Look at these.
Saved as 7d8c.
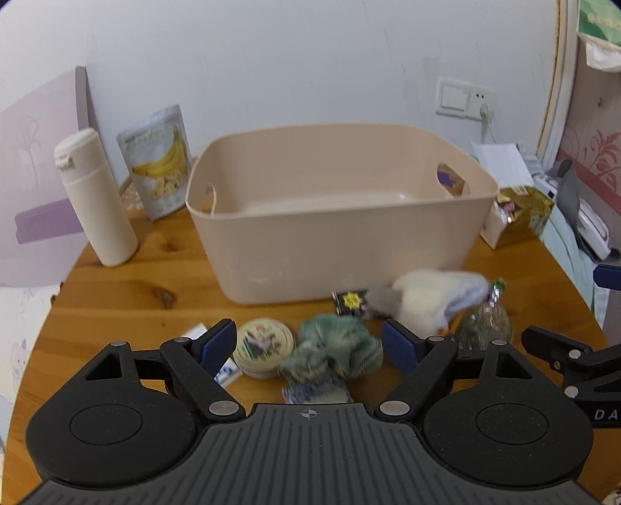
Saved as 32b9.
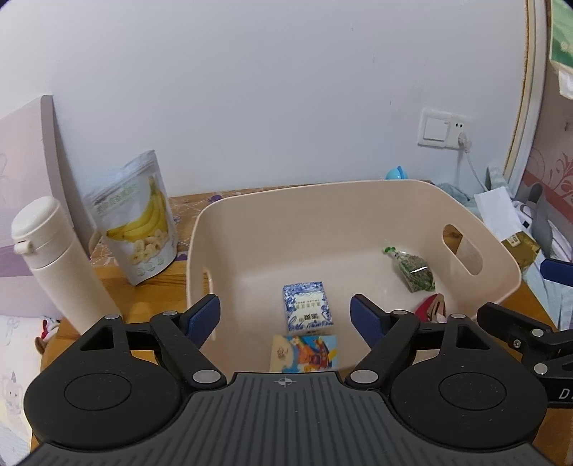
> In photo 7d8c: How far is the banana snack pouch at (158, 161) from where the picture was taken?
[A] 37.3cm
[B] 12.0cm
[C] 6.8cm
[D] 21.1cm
A
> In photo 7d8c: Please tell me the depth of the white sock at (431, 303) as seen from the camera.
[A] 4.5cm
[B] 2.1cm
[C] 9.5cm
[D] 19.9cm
D
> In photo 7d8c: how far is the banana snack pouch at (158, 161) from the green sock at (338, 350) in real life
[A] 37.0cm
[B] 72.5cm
A
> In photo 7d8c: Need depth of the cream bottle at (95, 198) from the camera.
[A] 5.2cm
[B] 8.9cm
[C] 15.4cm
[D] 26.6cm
D
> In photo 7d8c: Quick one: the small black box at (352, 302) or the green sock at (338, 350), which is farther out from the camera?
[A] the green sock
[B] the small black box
B
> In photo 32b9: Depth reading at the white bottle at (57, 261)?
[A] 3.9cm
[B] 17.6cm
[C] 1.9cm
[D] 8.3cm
B
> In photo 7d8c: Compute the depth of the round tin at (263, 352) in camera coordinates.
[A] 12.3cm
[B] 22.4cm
B
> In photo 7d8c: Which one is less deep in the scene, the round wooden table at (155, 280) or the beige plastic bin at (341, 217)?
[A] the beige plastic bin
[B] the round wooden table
A
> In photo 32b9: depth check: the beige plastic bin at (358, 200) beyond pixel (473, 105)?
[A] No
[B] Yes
A
